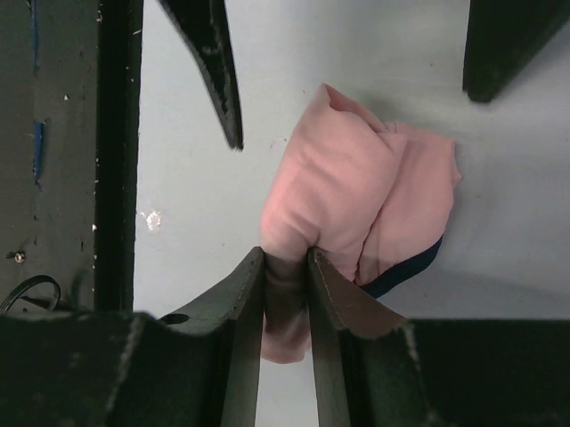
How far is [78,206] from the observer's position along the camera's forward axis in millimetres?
242

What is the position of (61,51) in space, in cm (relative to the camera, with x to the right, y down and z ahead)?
(-15.3, -10.8, 23.5)

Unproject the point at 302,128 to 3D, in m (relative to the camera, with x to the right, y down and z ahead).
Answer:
(0.006, -0.032, 0.134)

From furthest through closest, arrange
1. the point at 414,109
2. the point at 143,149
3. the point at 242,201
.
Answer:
the point at 143,149
the point at 242,201
the point at 414,109

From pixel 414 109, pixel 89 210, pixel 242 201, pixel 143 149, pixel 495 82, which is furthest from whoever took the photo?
pixel 89 210

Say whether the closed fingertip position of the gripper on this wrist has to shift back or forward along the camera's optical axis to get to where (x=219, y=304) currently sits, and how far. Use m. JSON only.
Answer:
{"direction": "back", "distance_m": 0.063}

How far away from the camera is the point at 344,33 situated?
6.12 inches

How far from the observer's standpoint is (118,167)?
0.241m

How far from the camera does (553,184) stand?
12.7 centimetres

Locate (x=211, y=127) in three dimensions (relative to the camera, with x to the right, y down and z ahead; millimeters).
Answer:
(-41, -46, 191)

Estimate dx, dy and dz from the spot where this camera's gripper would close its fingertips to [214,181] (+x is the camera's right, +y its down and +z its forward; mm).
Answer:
(-39, -34, 44)

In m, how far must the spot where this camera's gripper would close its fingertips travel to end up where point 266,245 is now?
0.015

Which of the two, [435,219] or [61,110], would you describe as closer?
[435,219]

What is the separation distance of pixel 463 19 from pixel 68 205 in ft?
0.853

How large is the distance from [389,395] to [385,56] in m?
0.144

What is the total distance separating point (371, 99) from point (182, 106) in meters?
0.108

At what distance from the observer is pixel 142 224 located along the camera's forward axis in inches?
8.67

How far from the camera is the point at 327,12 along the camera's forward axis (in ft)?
0.519

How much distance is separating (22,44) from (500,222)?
12.61 inches

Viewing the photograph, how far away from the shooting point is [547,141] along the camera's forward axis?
127mm

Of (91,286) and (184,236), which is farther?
(91,286)

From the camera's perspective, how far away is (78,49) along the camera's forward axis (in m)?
0.229

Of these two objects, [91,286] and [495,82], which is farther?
[91,286]

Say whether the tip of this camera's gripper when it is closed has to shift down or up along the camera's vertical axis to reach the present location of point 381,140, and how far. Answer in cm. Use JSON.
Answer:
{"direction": "up", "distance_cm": 4.3}

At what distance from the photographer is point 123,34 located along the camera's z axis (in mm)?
226

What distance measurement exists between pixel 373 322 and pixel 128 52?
236 millimetres

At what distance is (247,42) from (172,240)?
119 millimetres
